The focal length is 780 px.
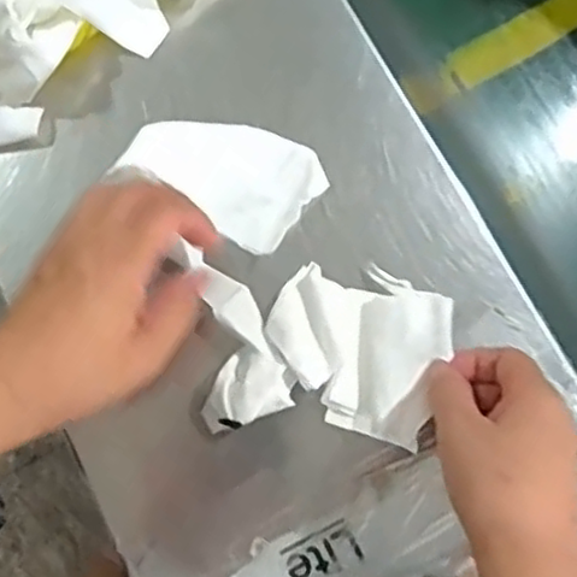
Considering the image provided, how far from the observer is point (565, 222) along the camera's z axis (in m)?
0.497

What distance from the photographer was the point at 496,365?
41.8 centimetres

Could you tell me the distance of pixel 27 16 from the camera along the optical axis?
42.5 centimetres

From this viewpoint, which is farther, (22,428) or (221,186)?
(221,186)

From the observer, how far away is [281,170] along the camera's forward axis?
0.467 meters

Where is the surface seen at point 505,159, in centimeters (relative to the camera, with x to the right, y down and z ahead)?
(13.5, -8.2, 49.9)

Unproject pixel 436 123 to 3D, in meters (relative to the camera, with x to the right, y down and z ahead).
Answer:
(0.093, -0.105, 0.497)

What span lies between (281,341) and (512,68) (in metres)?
0.238

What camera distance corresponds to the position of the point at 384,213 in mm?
466

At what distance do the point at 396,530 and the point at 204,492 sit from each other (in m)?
0.106

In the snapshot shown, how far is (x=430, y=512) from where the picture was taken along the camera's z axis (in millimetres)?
445

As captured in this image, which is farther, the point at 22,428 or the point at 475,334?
the point at 475,334

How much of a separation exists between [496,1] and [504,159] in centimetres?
11.3

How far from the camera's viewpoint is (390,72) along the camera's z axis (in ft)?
1.576

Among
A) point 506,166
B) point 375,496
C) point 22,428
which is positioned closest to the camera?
point 22,428

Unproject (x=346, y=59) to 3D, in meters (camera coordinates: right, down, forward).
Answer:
(0.036, -0.143, 0.482)

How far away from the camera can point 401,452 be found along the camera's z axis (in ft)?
1.461

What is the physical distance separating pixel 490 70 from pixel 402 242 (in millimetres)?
138

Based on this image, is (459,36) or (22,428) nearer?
(22,428)

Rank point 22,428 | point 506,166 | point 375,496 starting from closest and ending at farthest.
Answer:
1. point 22,428
2. point 375,496
3. point 506,166

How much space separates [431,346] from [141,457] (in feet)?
0.572

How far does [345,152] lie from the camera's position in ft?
1.569

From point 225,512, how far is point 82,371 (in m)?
0.151
